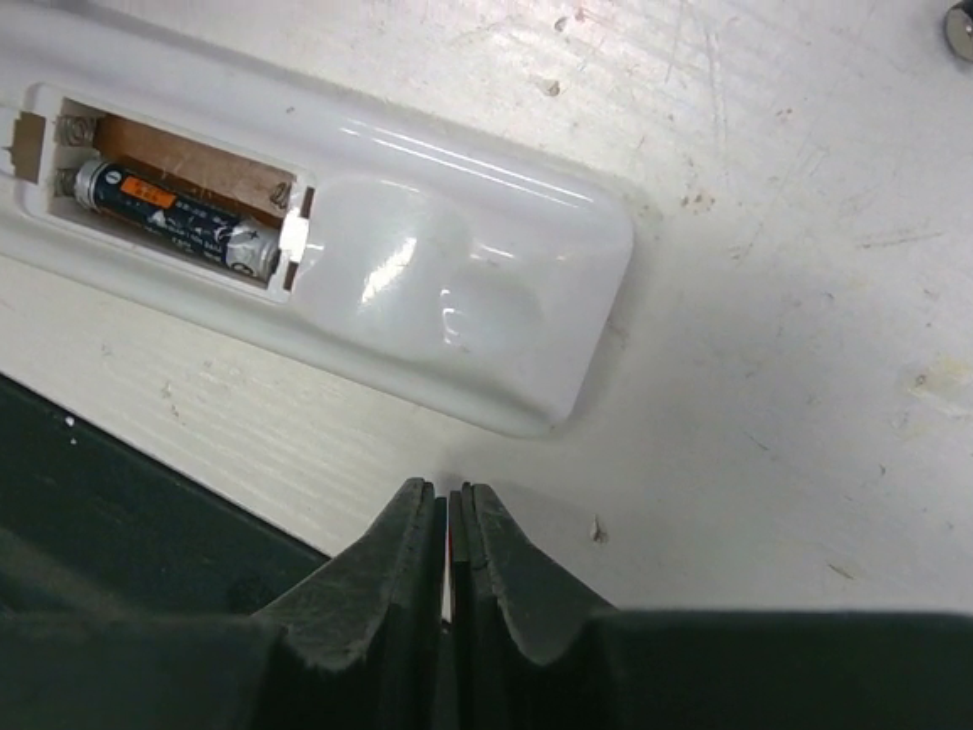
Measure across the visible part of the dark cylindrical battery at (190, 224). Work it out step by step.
True size ≈ 4.1 cm
Edge pixels: (77, 176), (276, 261)
Size in the image = sqrt((276 - 77)^2 + (261 - 176)^2) = 216 px
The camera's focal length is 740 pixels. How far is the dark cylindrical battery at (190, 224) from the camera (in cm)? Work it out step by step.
Depth = focal length * true size / size in the image = 740 * 4.1 / 216 = 14.0 cm
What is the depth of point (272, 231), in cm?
13.2
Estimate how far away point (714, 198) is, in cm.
13.6
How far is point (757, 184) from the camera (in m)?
0.134
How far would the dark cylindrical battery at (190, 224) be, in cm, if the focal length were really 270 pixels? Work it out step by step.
Depth = focal length * true size / size in the image = 270 * 4.1 / 216 = 5.1 cm
